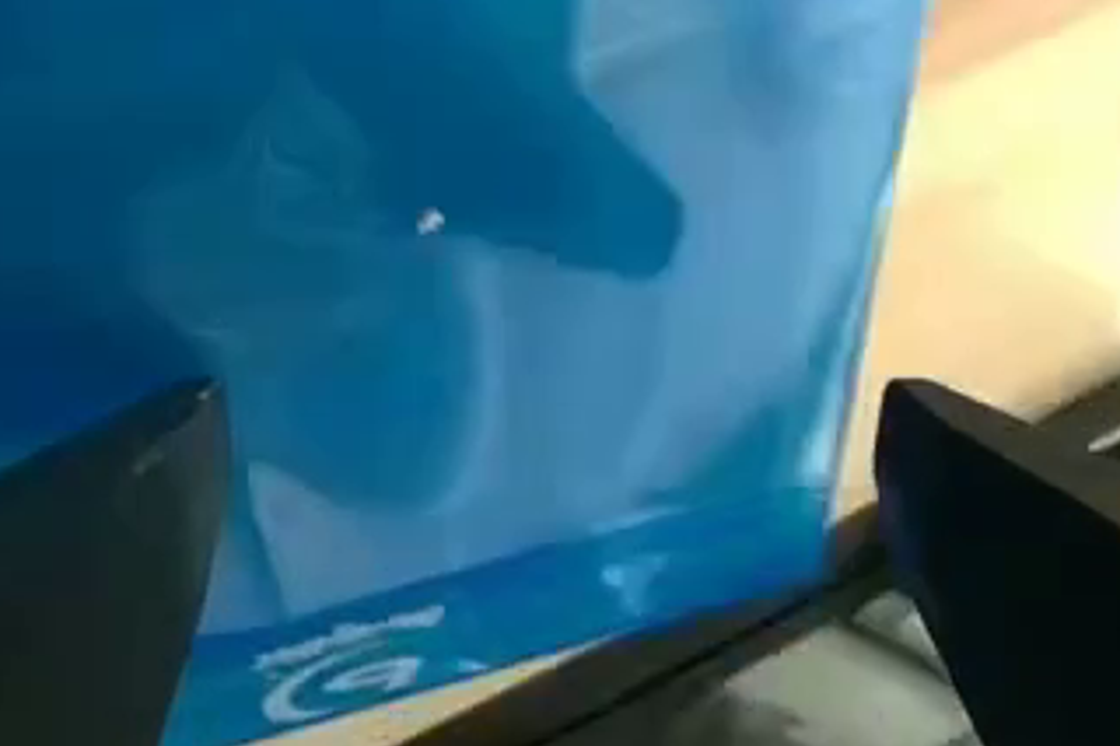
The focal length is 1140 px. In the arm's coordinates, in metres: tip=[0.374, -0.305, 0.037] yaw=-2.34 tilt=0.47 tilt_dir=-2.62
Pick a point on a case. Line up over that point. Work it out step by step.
Case: pixel (372, 117)
Spot straight below the gripper: (507, 374)
Error right in the image ~ -0.012 m
Error up in the image ~ 0.029 m
Image right, in the arm's axes = (cos(yaw), sin(yaw)) = (cos(-2.34), sin(-2.34)) = (-0.696, -0.718)
Image up, in the arm's axes = (-sin(yaw), cos(yaw)) = (0.718, -0.696)
Move = error right * image right + error up * image up = -0.012 * (-0.696, -0.718) + 0.029 * (0.718, -0.696) = (0.029, -0.012) m
Goal = tip + move = (0.374, -0.305) + (0.029, -0.012) = (0.403, -0.317) m
Distance to move = sqrt(0.029**2 + (-0.012)**2) = 0.031 m
Lined up already (within 0.02 m)? 0.031 >= 0.02, so no
